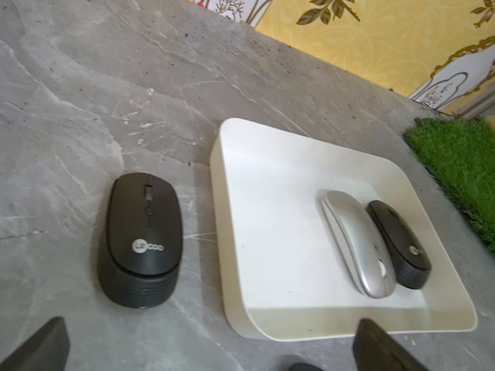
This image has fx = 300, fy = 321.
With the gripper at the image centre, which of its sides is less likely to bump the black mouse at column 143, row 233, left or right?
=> right
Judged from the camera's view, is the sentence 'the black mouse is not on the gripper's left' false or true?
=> false
